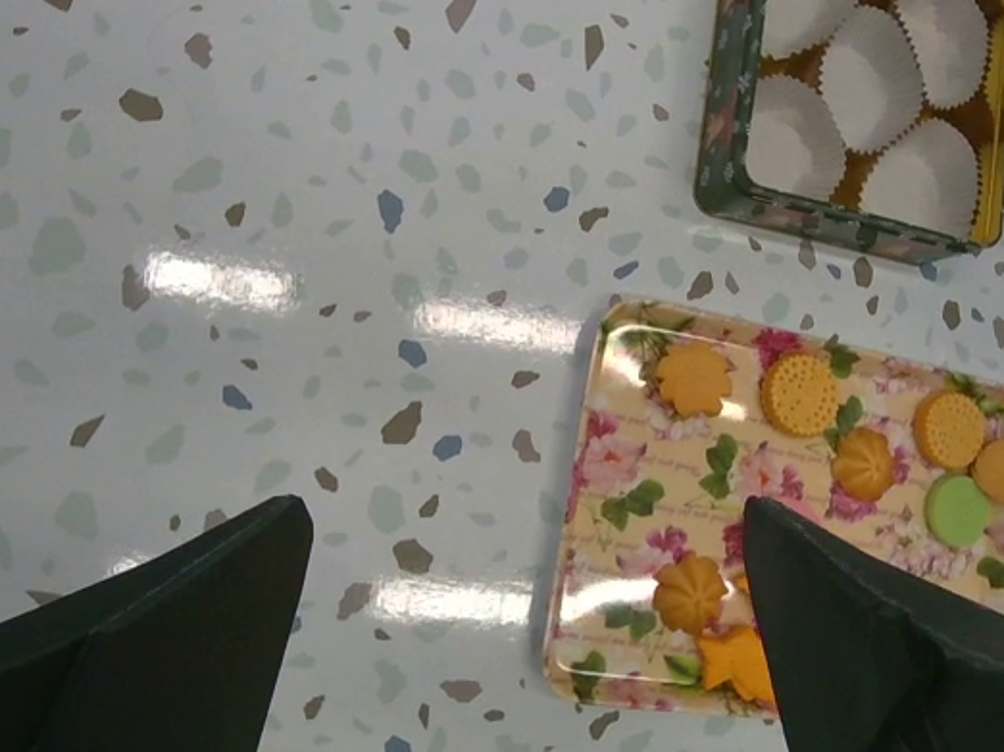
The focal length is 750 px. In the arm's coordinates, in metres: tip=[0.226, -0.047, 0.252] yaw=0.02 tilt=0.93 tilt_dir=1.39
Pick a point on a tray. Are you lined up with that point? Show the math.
Tray: at (601, 497)
Spot straight below the gripper: (418, 460)
Offset right in the picture ≈ 0.096 m
Offset up in the picture ≈ -0.021 m
Picture right, in the arm's axes = (cos(yaw), sin(yaw)) = (cos(0.02), sin(0.02)) = (1.000, 0.020)
Picture up, in the arm's axes = (-sin(yaw), cos(yaw)) = (-0.020, 1.000)
Move = offset right × picture right + offset up × picture up = 0.096 × (1.000, 0.020) + (-0.021) × (-0.020, 1.000) = (0.096, -0.019) m
Goal = tip + move = (0.226, -0.047) + (0.096, -0.019) = (0.322, -0.066) m
Distance to move = √(0.096² + (-0.019)²) = 0.098 m
Lined up (within 0.02 m)? 0.098 ≥ 0.02, so no
